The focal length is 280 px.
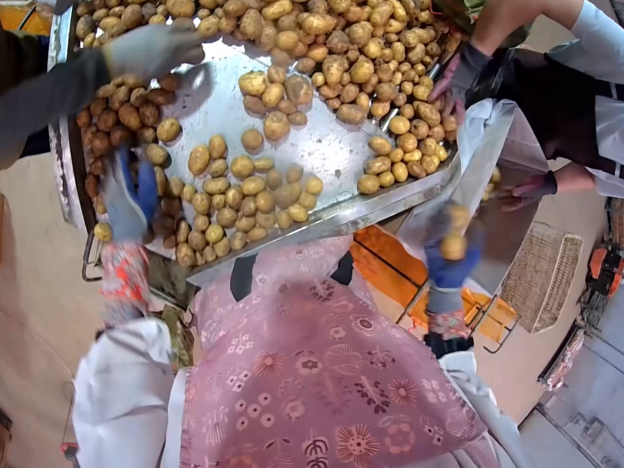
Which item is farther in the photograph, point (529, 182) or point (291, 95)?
point (529, 182)

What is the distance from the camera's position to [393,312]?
3.734ft

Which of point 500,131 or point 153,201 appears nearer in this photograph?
point 153,201

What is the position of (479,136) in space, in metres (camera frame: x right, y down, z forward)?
(0.387, -0.228, 0.540)

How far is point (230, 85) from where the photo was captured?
17.79 inches

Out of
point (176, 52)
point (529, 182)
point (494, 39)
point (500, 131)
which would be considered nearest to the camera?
point (176, 52)

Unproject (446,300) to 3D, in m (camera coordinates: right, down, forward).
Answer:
(0.229, 0.110, 0.432)

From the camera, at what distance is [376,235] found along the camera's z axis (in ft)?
4.615

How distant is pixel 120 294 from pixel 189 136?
0.305 metres

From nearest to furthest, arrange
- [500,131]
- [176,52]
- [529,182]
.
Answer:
[176,52], [500,131], [529,182]

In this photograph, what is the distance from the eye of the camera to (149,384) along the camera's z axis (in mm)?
228

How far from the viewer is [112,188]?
338 millimetres

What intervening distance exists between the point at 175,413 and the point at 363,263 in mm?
1208

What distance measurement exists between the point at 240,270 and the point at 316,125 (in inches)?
12.22

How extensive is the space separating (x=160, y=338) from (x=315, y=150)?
1.411ft

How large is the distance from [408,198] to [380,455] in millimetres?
514

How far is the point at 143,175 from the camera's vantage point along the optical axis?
36.1 cm

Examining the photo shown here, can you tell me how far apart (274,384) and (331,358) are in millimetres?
52

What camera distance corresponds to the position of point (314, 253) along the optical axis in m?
0.463

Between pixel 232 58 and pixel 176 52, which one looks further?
pixel 232 58

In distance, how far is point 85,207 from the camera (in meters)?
0.402

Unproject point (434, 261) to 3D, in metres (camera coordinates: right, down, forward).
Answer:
(0.201, 0.043, 0.432)

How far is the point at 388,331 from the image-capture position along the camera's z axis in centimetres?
24.8
